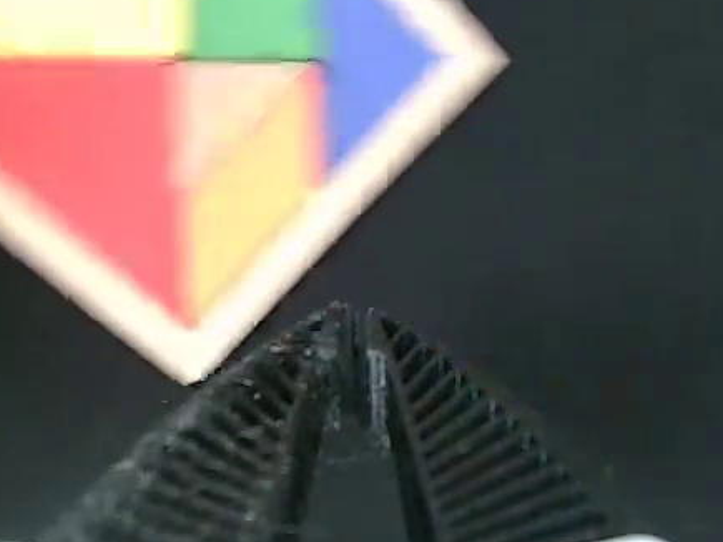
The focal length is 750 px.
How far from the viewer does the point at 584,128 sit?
0.768 ft

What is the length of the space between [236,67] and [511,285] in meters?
0.104

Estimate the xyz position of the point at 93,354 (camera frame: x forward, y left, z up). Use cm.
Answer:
(20.8, 7.1, -2.2)

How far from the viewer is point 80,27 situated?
0.646ft

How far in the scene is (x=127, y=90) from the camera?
7.86 inches

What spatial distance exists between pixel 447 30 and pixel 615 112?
6.2cm

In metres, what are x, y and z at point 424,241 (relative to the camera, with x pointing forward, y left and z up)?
(0.226, -0.019, 0.009)

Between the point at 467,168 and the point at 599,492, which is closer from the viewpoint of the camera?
the point at 599,492

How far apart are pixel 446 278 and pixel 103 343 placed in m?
0.098

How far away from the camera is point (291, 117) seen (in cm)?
21.1

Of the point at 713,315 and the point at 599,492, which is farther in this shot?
the point at 713,315

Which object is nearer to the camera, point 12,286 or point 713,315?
point 12,286

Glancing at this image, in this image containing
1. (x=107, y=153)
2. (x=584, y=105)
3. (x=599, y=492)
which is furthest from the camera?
(x=584, y=105)

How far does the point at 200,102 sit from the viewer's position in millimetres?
203

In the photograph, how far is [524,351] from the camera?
23.5cm

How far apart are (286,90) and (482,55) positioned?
0.201 feet

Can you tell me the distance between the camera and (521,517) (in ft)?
0.290

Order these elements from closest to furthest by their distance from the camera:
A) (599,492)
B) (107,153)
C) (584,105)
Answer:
(599,492), (107,153), (584,105)

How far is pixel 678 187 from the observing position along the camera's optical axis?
0.798 ft

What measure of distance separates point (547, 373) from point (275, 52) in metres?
0.128

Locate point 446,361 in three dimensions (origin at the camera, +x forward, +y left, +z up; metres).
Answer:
(0.118, -0.013, -0.014)

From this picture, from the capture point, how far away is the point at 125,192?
0.200m
